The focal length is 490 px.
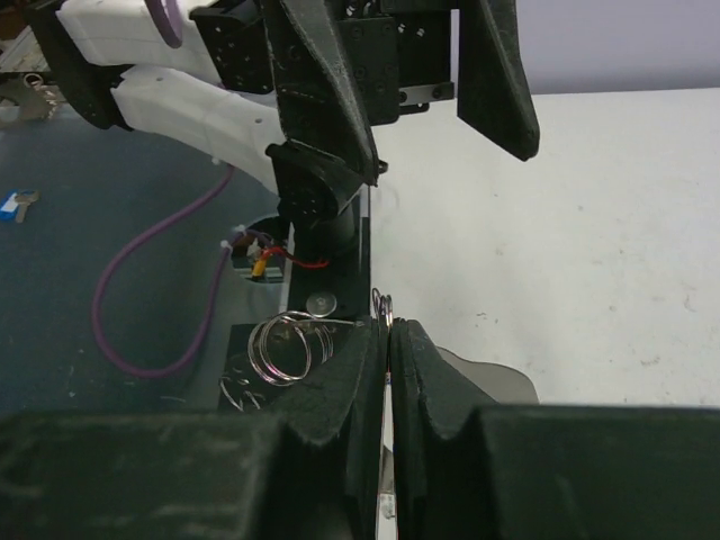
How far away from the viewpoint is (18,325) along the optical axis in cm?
51.2

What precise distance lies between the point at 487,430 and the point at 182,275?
21.02 inches

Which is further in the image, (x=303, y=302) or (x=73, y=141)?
(x=73, y=141)

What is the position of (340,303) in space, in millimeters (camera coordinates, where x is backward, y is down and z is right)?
(-486, 33, -18)

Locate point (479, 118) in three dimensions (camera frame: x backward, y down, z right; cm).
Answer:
(-21.8, -6.9, 5.5)

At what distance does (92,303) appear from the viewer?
52.1cm

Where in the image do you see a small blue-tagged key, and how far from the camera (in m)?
(12, 205), 0.611 m

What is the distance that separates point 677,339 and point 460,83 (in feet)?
1.189

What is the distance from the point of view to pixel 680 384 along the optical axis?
41.1 cm

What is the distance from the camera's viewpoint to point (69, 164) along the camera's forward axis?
0.661 metres

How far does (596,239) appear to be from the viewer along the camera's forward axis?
20.36 inches

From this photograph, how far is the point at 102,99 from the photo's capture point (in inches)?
19.17

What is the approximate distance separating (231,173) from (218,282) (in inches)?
6.36

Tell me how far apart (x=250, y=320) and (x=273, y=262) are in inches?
2.65

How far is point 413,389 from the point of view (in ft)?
0.299

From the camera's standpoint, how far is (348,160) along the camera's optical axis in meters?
0.195

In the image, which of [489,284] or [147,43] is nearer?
[147,43]

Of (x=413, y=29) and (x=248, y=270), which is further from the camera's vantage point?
(x=248, y=270)
